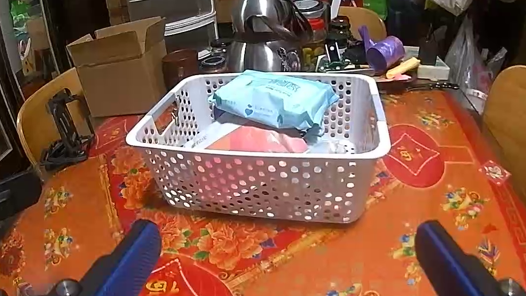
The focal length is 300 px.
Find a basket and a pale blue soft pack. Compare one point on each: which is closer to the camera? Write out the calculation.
Basket: at (300, 187), depth ~ 31.0 cm
Pale blue soft pack: at (281, 100), depth ~ 35.6 cm
Depths: 31.0 < 35.6
Answer: basket
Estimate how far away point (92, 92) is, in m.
0.60
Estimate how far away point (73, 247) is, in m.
0.33
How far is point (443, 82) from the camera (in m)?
0.70
